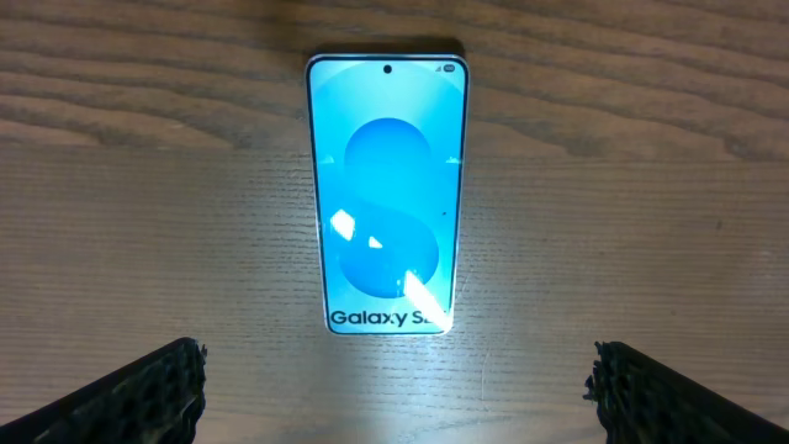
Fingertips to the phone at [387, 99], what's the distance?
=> roughly 11.5 cm
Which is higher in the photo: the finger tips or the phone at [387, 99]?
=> the phone at [387, 99]
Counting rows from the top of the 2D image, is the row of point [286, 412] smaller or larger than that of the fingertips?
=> larger
